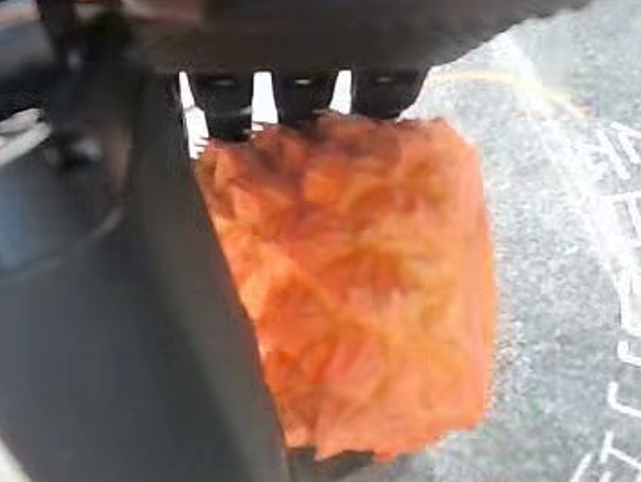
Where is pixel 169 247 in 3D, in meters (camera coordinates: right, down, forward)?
(-0.014, 0.001, 0.050)

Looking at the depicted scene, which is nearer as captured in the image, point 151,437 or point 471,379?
point 151,437

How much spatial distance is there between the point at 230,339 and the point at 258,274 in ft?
0.146

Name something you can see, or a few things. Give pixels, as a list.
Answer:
- pineapple [352,270]

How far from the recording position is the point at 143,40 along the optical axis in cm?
5.6

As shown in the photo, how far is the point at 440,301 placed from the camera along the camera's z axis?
11.0 centimetres

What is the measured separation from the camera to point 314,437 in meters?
0.103

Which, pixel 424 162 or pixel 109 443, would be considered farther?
pixel 424 162

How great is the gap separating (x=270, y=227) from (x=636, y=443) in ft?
0.330

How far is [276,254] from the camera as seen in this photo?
106 millimetres

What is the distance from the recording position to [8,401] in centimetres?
4.7

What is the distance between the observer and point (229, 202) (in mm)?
109

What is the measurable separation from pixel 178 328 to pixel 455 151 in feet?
0.267

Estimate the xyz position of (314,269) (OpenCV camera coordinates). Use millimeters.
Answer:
(-1, 5, 105)

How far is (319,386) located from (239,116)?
0.198ft

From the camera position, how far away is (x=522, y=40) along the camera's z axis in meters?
0.213

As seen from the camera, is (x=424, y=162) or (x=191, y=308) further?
(x=424, y=162)

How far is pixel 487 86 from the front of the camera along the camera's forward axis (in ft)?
0.687
